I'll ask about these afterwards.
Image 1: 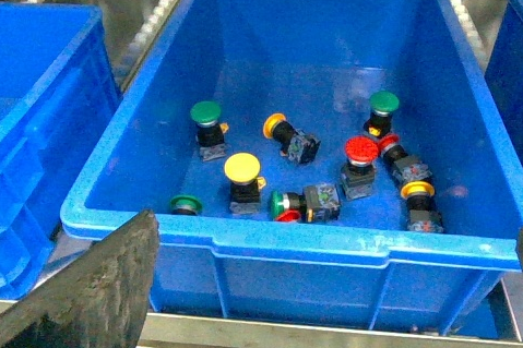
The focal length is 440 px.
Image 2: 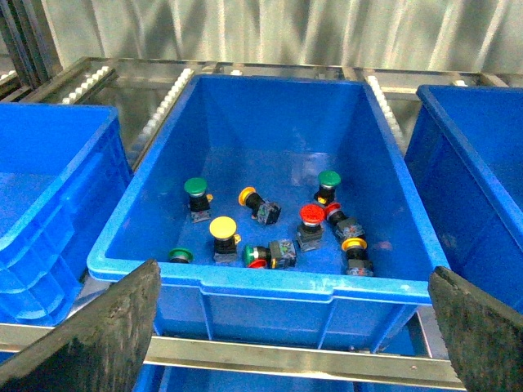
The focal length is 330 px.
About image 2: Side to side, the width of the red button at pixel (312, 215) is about four centimetres.
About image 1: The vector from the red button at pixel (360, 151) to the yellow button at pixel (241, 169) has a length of fourteen centimetres.
